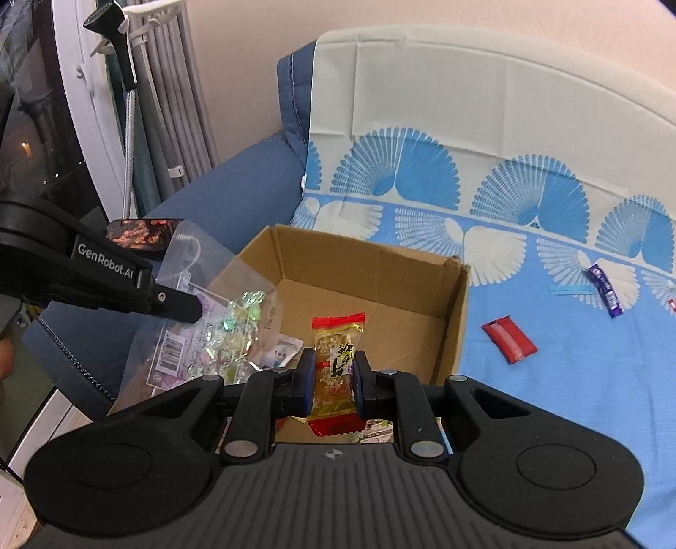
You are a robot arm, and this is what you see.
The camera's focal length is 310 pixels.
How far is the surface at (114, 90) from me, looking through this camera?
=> 62 cm.
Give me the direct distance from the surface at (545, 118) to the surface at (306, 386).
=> 66 cm.
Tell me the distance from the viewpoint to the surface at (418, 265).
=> 39 cm.
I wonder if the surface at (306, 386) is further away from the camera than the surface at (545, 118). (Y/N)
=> N.
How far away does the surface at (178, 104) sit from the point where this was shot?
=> 79 cm.
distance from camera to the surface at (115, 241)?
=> 38 cm.
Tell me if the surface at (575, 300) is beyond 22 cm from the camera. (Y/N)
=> Y.
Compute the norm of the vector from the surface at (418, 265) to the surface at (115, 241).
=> 43 cm.
